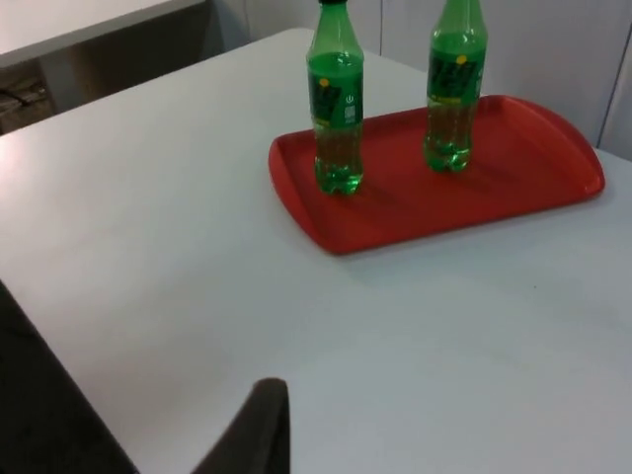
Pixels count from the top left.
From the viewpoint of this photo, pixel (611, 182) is 28.2 inches away.
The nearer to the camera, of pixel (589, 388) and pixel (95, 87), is pixel (589, 388).
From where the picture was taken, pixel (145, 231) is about 27.5 inches away.
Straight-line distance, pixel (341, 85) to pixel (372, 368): 11.6 inches.
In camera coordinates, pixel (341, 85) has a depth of 24.7 inches.
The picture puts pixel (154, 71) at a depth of 67.1 inches.
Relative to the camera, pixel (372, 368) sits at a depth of 20.8 inches.
